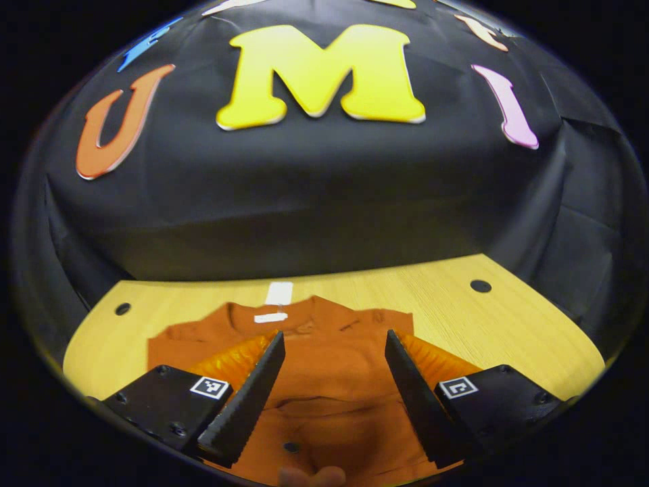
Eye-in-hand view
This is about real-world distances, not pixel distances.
The distance from point [295, 91] to point [397, 119] is 18 centimetres.
The estimated depth of point [294, 162] from the camera is 32 centimetres.
Ranking point [397, 119] and point [435, 239] by depth, the farther comes out as point [435, 239].
Point [174, 287] lies at roughly 41 centimetres from the camera.
Between point [295, 91] and point [290, 250], the more distant from the lens is point [290, 250].
